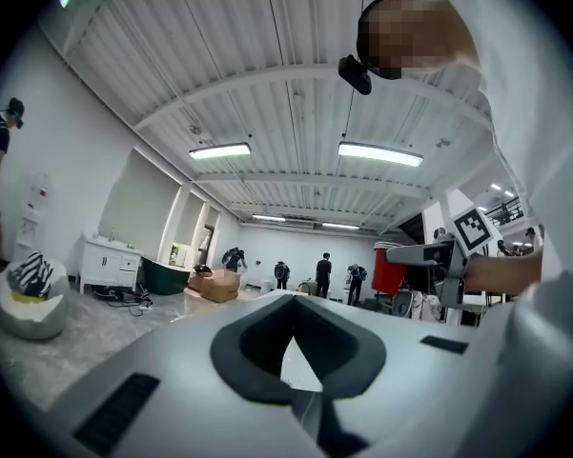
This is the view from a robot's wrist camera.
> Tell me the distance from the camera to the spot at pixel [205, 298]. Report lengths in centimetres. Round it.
284 cm
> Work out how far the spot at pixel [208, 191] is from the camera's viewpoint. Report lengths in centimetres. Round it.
372 cm
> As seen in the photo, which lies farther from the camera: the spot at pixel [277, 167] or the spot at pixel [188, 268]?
the spot at pixel [188, 268]
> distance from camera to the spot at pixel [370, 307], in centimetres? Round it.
359 cm
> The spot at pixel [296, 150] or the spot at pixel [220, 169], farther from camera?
the spot at pixel [220, 169]
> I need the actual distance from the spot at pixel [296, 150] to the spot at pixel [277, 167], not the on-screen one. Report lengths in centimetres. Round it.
59 cm
